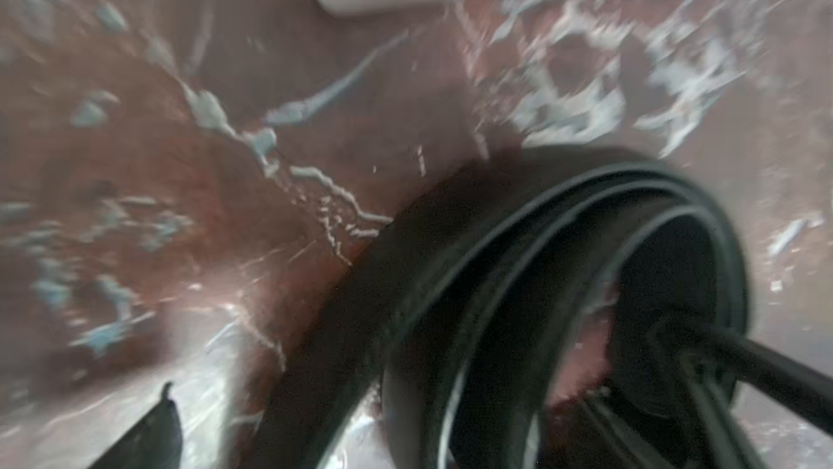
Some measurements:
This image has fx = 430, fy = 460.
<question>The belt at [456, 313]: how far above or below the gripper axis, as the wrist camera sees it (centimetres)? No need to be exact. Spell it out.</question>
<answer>Up by one centimetre.</answer>
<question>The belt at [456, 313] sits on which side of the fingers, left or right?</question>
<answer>Right.</answer>
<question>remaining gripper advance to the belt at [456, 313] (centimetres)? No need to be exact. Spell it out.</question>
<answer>Two centimetres.</answer>
